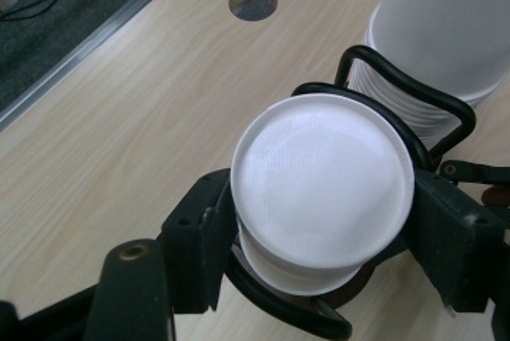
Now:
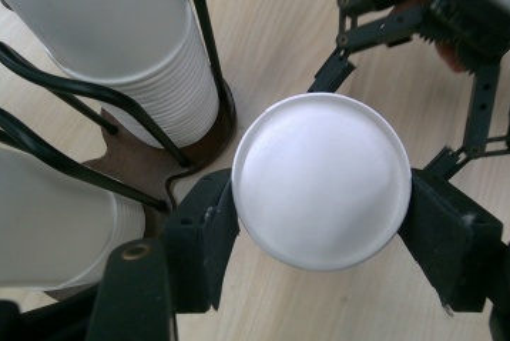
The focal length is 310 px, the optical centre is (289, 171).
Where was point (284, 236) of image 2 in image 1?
moved
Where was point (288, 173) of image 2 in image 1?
moved
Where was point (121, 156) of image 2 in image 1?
hidden
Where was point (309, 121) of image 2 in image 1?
moved
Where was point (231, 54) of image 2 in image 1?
hidden
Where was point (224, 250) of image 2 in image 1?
on the gripper
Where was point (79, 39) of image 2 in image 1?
[459, 52]
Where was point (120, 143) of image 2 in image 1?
hidden
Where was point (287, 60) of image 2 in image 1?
[492, 101]
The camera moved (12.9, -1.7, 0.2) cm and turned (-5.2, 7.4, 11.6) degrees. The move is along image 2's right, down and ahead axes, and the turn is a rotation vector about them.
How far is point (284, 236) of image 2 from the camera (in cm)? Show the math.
Match in image 1: it moved, so can't triangulate
Depth by eye: about 8.9 cm
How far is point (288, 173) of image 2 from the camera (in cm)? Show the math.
Match in image 1: it moved, so can't triangulate
Depth by eye: about 9.1 cm
